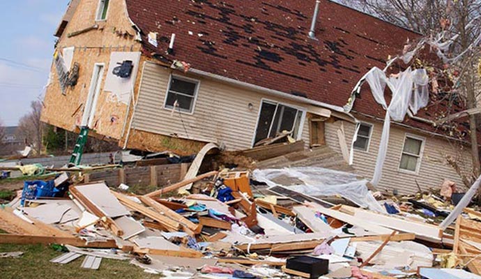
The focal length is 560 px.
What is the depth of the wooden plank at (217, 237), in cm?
990.6
